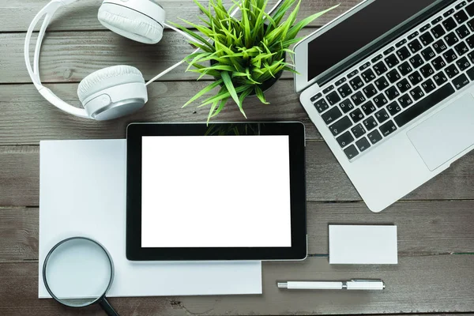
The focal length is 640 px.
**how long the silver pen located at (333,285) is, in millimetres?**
144 mm

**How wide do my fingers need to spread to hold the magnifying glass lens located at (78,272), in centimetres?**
9.1 cm

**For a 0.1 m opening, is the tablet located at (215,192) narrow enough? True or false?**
false

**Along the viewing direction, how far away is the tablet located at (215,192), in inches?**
33.4 in

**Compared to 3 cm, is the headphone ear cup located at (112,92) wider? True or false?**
true

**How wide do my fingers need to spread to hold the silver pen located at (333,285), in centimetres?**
1.1 cm

